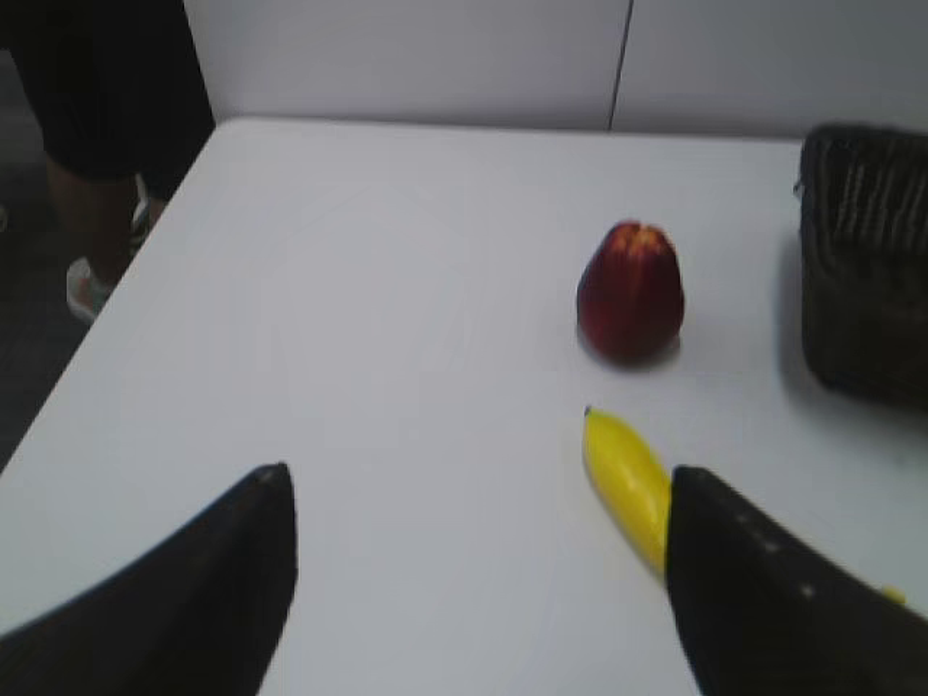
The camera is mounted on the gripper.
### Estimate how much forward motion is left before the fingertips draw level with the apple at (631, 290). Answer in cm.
32.0 centimetres

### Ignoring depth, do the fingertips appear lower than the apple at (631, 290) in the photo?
yes

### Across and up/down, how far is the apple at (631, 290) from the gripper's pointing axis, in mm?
98 millimetres right, 63 millimetres down

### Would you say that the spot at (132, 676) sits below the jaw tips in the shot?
yes

